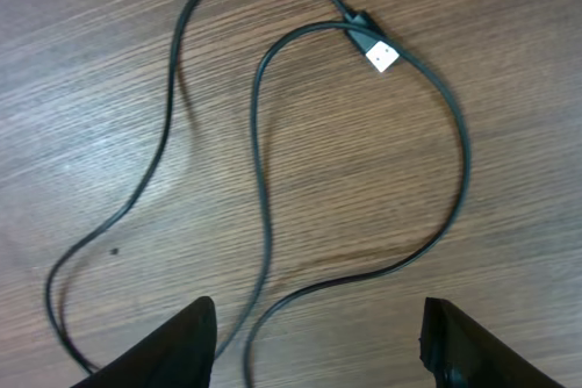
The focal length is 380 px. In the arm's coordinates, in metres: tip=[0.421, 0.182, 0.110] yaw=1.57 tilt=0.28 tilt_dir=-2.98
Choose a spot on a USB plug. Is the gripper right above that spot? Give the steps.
USB plug: pixel (381, 55)
Where the gripper would land: (335, 208)
Error right in the picture ≈ 0.023 m
Error up in the picture ≈ 0.082 m
Picture right, in the arm's axes = (cos(yaw), sin(yaw)) = (cos(1.57), sin(1.57)) = (0.001, 1.000)
Picture up, in the arm's axes = (-sin(yaw), cos(yaw)) = (-1.000, 0.001)
Move = error right × picture right + error up × picture up = 0.023 × (0.001, 1.000) + 0.082 × (-1.000, 0.001) = (-0.082, 0.023) m
Target = tip + move = (0.421, 0.182) + (-0.082, 0.023) = (0.339, 0.205) m
Length of the move = √((-0.082)² + 0.023²) = 0.085 m
Lined up (within 0.02 m)? 0.085 ≥ 0.02, so no
